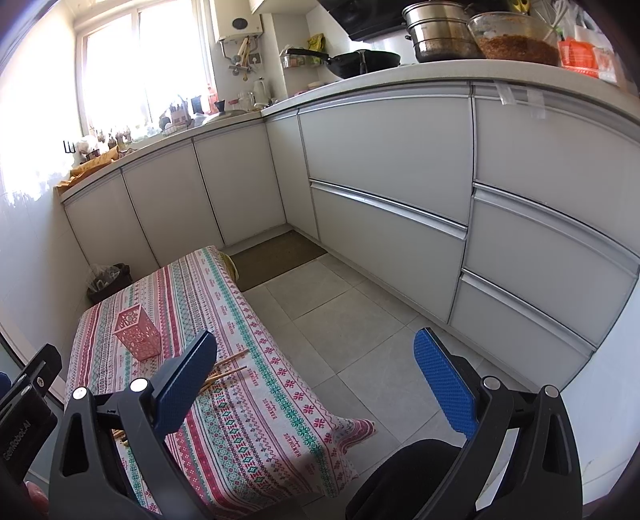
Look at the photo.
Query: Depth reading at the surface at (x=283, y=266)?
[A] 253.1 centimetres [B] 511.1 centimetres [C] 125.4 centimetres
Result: C
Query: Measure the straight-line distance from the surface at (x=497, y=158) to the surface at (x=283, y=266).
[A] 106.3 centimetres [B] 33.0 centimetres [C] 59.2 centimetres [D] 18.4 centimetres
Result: A
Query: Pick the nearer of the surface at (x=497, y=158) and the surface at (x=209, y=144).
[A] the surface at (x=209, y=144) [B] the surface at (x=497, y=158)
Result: B
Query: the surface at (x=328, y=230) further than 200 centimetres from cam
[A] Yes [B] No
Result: B
